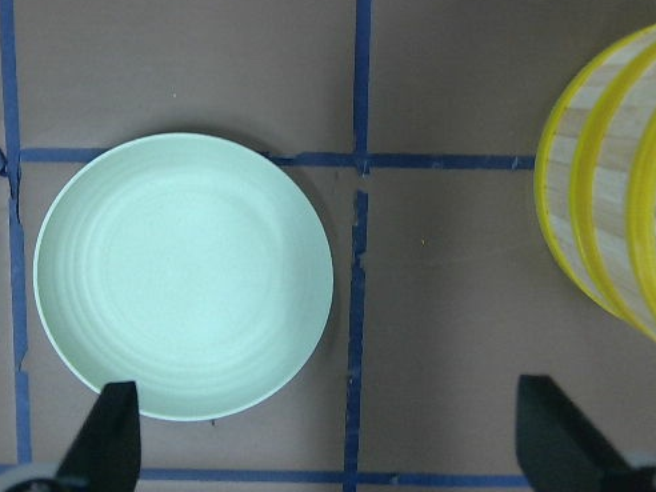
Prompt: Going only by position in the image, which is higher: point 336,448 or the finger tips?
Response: the finger tips

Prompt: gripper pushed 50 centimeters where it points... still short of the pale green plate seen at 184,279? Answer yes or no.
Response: no

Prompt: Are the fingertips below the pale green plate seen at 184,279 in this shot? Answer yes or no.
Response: yes

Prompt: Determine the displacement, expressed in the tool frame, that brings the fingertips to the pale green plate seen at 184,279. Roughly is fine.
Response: left 8 centimeters, down 5 centimeters, forward 28 centimeters

